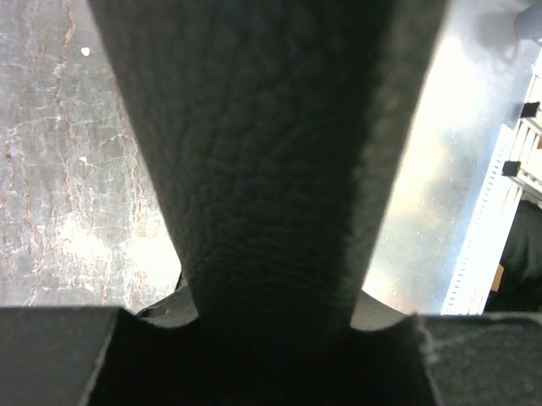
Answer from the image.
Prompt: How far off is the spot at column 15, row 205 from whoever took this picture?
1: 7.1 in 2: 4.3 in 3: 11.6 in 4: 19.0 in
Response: 3

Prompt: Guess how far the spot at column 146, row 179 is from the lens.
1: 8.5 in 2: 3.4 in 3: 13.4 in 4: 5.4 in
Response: 3

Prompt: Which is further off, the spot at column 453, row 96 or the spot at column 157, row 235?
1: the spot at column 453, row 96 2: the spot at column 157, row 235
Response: 1

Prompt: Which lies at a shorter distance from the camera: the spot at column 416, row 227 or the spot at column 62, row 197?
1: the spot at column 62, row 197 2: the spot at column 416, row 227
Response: 1

